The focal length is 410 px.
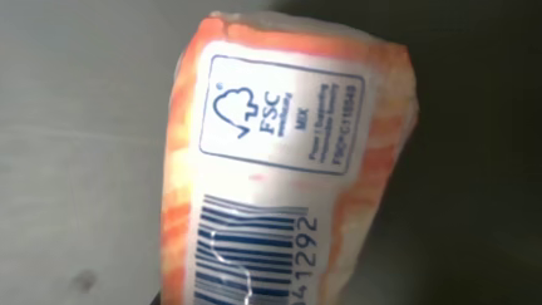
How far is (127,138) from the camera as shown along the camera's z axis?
125mm

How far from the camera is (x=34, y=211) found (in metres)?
0.126

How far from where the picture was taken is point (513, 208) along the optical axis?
14.0 cm

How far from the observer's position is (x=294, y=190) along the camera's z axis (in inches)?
2.52

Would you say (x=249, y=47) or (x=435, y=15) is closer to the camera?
(x=249, y=47)

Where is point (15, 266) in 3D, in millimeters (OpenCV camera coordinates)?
(-85, 38, 129)

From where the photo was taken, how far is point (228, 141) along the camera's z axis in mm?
63

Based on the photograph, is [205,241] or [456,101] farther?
[456,101]

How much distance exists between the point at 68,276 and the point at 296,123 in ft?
0.361

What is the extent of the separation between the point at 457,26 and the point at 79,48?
0.116 metres

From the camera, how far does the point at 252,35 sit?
6.3cm

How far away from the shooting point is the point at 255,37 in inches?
2.47

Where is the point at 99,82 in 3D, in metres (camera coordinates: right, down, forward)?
(-0.053, -0.022, 0.121)

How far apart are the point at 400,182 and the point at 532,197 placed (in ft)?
0.140

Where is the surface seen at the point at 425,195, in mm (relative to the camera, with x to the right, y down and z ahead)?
(49, 14, 137)

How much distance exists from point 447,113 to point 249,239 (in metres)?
0.093

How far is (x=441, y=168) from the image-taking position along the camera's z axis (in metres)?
0.135

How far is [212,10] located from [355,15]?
0.044 m

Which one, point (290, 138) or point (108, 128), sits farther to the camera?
point (108, 128)

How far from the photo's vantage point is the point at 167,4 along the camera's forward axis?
0.391 ft
